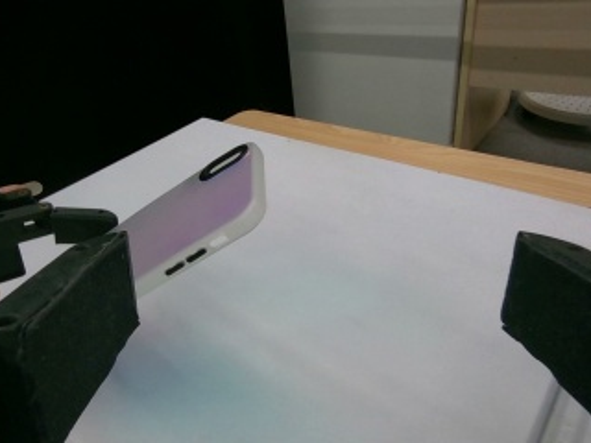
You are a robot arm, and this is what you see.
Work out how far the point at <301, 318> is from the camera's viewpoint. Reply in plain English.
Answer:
As far as I can tell, the point at <301, 318> is 0.30 m from the camera.
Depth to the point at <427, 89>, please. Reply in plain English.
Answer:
The point at <427, 89> lies at roughly 1.46 m from the camera.
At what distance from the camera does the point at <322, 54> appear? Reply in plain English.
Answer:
Seen from the camera, the point at <322, 54> lies at a depth of 1.64 m.
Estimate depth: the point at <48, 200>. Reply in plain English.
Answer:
The point at <48, 200> has a depth from the camera of 0.51 m.
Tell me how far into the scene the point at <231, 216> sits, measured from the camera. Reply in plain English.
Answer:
The z-distance from the camera to the point at <231, 216> is 0.17 m.
